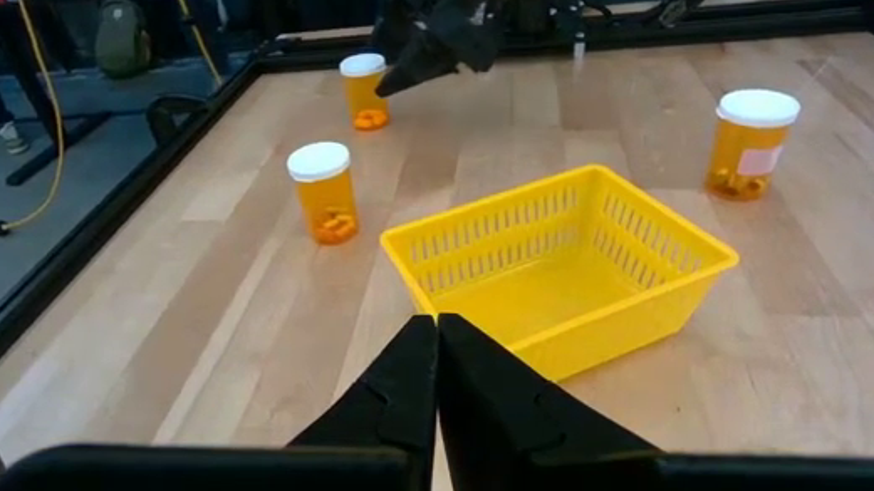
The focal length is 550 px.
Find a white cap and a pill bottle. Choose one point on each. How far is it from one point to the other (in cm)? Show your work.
White cap: pixel (759, 108), depth: about 35.4 cm
Pill bottle: pixel (319, 163), depth: about 37.8 cm
Offset across the image: about 29.3 cm
Depth offset = 37.8 - 35.4 = 2.4 cm
Straight-line distance = sqrt(offset across the image^2 + depth offset^2) = sqrt(29.3^2 + 2.4^2) = 29.4 cm
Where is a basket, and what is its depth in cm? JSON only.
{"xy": [564, 262], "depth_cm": 35.5}
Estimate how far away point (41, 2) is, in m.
2.187
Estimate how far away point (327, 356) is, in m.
0.320
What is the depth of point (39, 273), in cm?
40.4
